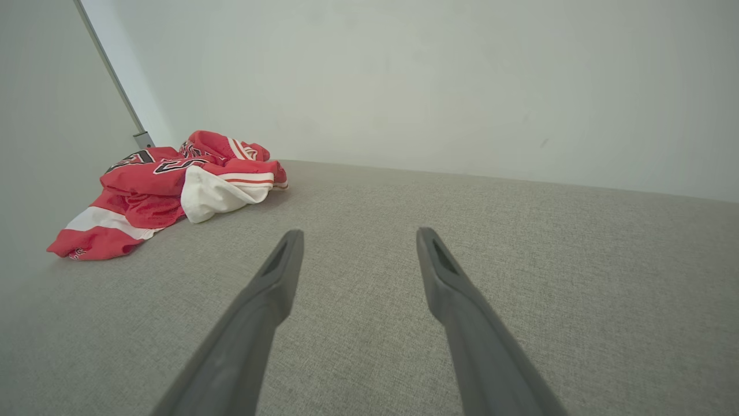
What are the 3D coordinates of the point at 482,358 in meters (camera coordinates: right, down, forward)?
(0.025, 0.029, 0.064)

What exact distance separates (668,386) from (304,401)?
193mm

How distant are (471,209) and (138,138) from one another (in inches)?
45.59

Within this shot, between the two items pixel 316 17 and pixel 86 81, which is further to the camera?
pixel 86 81

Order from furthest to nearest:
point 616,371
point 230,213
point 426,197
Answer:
point 230,213 > point 426,197 > point 616,371

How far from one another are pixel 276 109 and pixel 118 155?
630 mm

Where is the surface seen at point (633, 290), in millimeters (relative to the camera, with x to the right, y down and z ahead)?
(175, 41, 183)

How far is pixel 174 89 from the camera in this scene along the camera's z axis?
2.848 feet

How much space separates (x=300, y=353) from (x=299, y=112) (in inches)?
24.88

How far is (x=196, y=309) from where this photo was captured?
23.6 centimetres

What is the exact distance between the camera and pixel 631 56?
366mm

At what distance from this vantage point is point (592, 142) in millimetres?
438

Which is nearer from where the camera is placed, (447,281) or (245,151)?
(447,281)

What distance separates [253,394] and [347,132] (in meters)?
0.636

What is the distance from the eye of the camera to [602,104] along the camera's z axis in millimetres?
408

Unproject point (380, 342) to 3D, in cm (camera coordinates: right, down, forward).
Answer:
(0.5, 7.4, 18.4)

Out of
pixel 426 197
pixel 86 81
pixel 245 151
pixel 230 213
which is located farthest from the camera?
pixel 86 81

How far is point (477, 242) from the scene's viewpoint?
248 mm

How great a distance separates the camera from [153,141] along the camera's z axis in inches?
40.83

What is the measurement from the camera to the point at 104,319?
24.9 cm

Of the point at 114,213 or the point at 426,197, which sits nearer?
the point at 426,197

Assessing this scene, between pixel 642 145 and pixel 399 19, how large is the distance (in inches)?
17.09

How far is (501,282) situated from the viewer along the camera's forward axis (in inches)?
8.17
